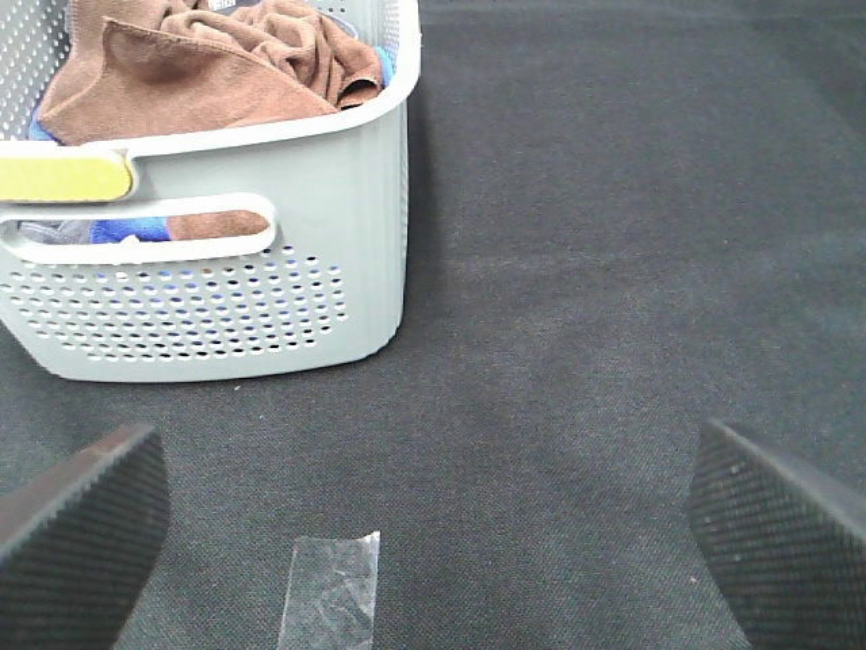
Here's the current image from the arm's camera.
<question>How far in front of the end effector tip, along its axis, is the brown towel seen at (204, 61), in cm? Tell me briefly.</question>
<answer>That'd be 38.3cm.</answer>
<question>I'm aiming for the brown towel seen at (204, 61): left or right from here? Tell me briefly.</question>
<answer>Left, judging by the image.</answer>
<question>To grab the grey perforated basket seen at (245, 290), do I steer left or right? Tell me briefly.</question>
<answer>The answer is left.</answer>
